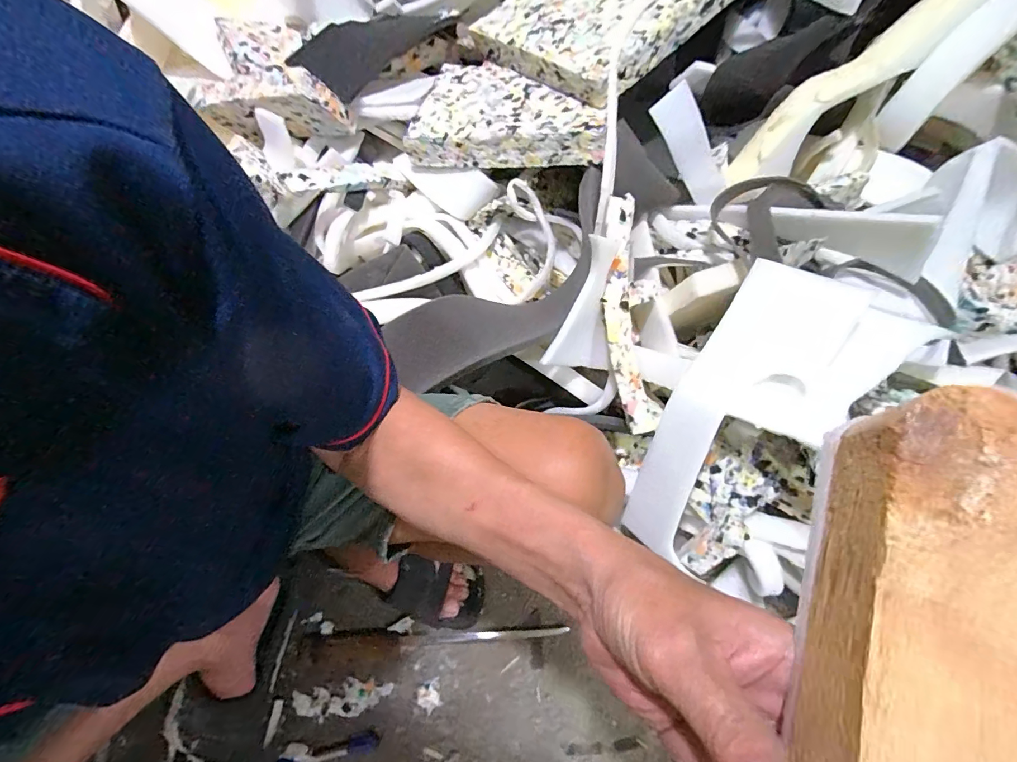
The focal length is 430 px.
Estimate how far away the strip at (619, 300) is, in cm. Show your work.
Opposite edges: (609, 196), (643, 434)
True span parallel to the image plane: about 31.7 cm
Apparent span = sqrt((643 - 609)^2 + (434 - 196)^2) = 240 px
Distance = focal length * true span / apparent span = 430 * 31.7 / 240 = 56.8 cm
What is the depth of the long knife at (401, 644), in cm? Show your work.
Opposite edges: (300, 644), (570, 632)
True span parallel to the image plane: about 37.9 cm
Apparent span = sqrt((570 - 300)^2 + (644 - 632)^2) = 270 px
Distance = focal length * true span / apparent span = 430 * 37.9 / 270 = 60.4 cm
